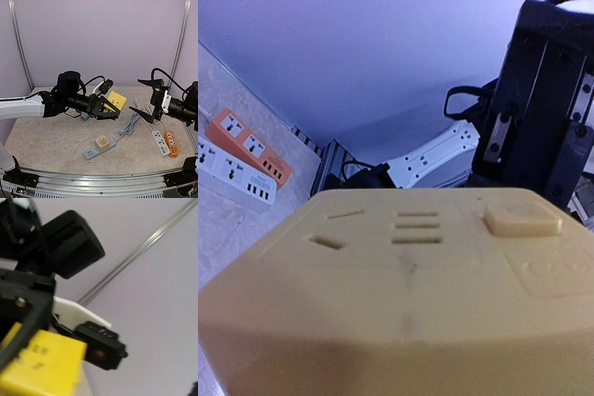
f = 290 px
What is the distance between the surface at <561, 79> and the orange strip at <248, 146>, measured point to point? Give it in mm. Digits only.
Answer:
429
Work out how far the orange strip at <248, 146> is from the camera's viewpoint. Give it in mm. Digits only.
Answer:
416
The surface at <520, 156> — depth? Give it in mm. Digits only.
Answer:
157
